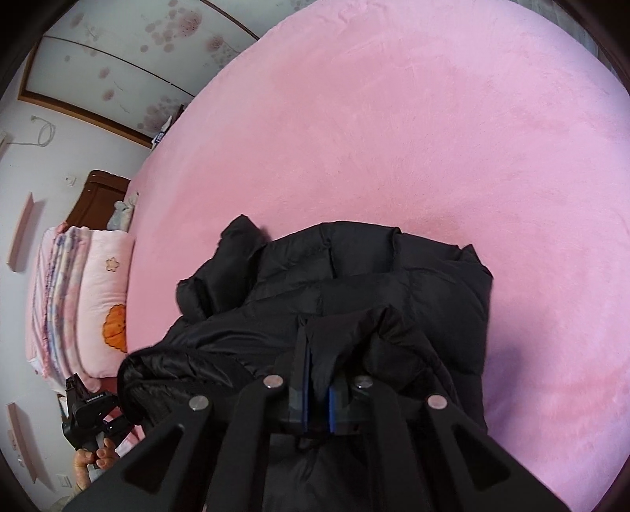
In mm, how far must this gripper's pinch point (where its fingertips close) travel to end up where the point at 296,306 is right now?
67

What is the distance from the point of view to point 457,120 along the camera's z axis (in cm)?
17.6

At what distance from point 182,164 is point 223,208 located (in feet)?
1.48

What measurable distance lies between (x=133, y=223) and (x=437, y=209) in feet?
4.40

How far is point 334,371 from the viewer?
3.48 inches

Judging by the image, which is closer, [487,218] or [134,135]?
[487,218]

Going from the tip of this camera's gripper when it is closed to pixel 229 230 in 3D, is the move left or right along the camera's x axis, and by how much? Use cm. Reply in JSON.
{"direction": "left", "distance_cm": 9.9}

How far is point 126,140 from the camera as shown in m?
1.44

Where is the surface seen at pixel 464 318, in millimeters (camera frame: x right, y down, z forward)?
(94, 29, 130)

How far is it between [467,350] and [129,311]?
39.51 inches

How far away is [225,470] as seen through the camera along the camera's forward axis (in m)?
0.04

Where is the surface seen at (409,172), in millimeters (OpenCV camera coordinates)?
(89, -93, 203)

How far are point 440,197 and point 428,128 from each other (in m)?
0.08

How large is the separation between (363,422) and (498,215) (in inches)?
7.11

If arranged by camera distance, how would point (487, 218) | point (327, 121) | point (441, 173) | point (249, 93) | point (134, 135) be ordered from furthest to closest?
1. point (134, 135)
2. point (249, 93)
3. point (327, 121)
4. point (441, 173)
5. point (487, 218)

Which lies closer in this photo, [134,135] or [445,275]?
[445,275]

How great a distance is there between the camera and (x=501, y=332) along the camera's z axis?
0.14 m

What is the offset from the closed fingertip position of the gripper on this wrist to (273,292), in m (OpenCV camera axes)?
(-0.041, -0.016, 0.100)

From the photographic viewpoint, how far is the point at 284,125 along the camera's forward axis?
1.130 ft

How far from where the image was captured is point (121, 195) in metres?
1.26

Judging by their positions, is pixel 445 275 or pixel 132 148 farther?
pixel 132 148

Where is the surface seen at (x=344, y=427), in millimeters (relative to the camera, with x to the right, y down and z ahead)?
(10, 52, 68)

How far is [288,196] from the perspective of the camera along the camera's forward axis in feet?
0.97

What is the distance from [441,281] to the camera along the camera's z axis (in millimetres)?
140

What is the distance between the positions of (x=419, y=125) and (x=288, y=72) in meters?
0.39

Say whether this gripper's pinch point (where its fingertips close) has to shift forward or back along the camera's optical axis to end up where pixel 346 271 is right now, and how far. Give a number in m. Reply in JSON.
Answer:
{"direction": "forward", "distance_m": 0.059}

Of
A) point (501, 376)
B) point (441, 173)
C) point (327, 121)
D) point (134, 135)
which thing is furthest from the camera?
point (134, 135)
